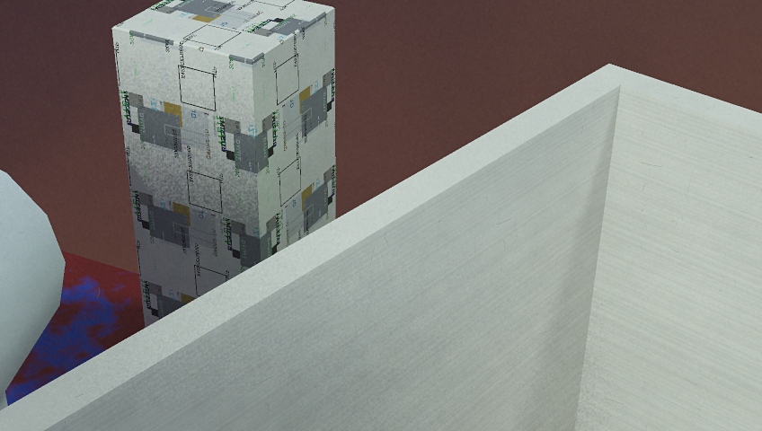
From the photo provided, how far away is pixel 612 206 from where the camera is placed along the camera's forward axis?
43.6 centimetres

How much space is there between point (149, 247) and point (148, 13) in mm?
114

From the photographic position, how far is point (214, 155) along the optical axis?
521 mm

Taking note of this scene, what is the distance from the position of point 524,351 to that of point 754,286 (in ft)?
0.274

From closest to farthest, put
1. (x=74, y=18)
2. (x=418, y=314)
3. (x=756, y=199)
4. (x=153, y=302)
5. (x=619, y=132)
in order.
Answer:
(x=418, y=314), (x=756, y=199), (x=619, y=132), (x=153, y=302), (x=74, y=18)

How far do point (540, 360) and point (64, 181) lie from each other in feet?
6.408

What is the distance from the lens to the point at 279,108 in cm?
51.6

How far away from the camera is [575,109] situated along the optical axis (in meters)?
0.396

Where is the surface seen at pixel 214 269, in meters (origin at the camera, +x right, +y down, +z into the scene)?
(-0.078, 0.025, 0.555)

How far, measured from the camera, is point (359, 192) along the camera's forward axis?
7.410ft

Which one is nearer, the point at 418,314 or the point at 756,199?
the point at 418,314

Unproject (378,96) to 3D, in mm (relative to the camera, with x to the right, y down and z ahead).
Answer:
(-5, -263, 2616)

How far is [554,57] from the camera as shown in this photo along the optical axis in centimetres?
280.9

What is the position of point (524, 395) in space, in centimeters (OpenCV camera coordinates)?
(5.4, 6.8, 44.5)

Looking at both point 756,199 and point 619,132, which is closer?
point 756,199

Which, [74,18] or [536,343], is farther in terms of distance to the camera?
[74,18]

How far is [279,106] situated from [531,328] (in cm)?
15.9

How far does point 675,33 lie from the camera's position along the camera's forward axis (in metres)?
2.947

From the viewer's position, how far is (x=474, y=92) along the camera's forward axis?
2644mm

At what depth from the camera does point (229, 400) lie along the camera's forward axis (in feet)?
1.002

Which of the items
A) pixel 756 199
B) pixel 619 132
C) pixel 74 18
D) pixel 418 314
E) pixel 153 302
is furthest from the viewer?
pixel 74 18

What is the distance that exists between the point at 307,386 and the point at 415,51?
253.8 centimetres

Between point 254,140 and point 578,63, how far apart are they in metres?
2.360
